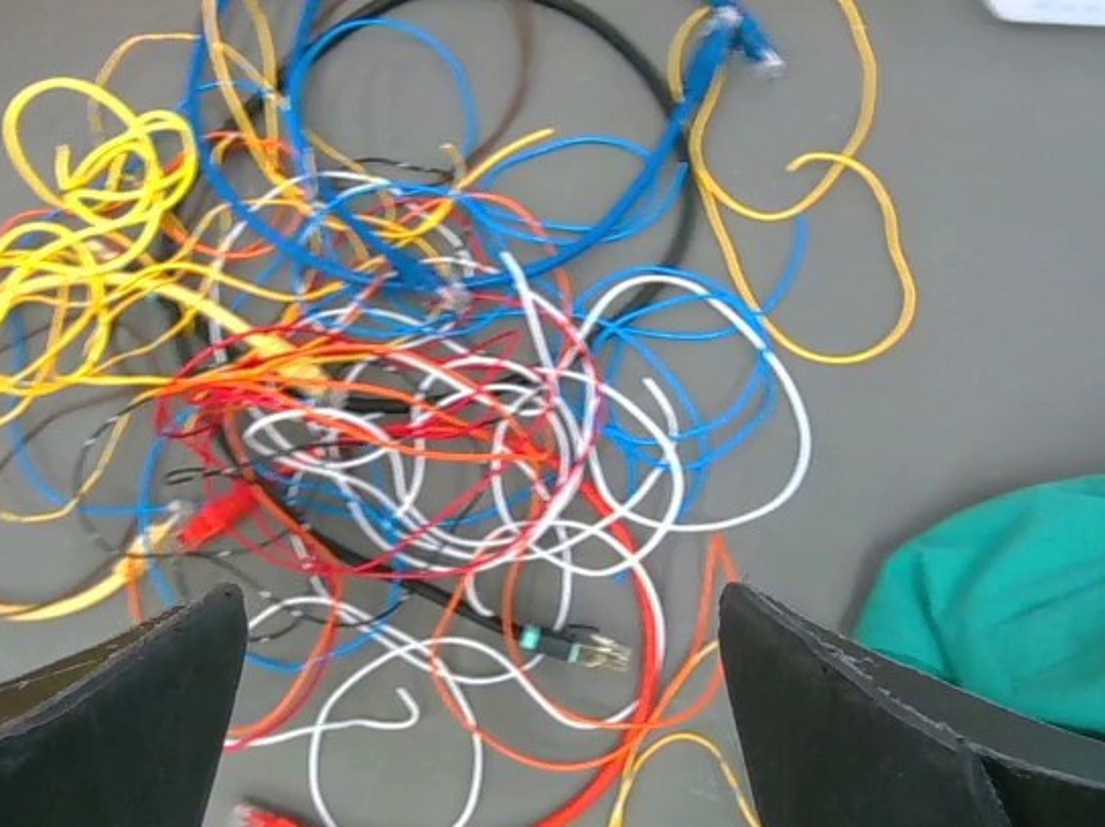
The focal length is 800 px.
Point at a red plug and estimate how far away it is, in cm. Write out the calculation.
Position in the image: (219, 515)
Edge pixels: (178, 542), (253, 493)
Span in the image = sqrt((253 - 178)^2 + (542 - 493)^2) = 90 px
Actual span: about 3.9 cm
Distance from the camera = focal length * actual span / span in the image = 800 * 3.9 / 90 = 34.7 cm
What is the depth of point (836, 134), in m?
0.36
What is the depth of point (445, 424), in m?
0.35
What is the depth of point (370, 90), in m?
0.39
